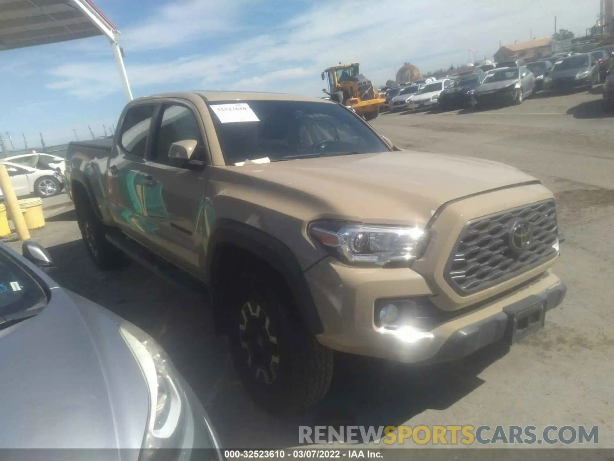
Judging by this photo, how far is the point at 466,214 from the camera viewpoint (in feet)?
7.90

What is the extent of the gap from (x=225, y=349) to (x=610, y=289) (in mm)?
3259

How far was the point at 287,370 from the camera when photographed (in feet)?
8.69

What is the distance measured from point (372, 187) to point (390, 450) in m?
1.42

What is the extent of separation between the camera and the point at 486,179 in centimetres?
279

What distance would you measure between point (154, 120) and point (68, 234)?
5.18 meters

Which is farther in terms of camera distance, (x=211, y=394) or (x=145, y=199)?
(x=145, y=199)

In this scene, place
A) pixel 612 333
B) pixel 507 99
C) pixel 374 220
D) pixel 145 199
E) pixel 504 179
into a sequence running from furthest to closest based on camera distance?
pixel 507 99, pixel 145 199, pixel 612 333, pixel 504 179, pixel 374 220

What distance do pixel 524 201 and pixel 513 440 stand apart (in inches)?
51.0

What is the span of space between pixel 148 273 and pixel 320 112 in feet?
9.92

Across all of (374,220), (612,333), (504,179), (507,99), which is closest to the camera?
(374,220)

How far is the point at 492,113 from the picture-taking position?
61.7ft

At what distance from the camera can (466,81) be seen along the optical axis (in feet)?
80.2

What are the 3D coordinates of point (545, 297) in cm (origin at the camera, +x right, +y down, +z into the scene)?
(135, 38, 276)

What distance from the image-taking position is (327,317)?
234 centimetres

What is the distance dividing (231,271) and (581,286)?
3109 mm

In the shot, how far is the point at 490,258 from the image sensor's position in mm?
2545

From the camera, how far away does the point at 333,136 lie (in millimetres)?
3977

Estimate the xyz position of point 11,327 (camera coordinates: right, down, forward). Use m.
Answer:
(-1.28, 0.42, 2.11)

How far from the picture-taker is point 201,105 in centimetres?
360

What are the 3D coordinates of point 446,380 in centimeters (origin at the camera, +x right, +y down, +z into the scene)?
(91, 98, 318)

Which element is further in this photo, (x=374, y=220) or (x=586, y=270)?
(x=586, y=270)

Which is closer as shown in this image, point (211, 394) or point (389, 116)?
point (211, 394)
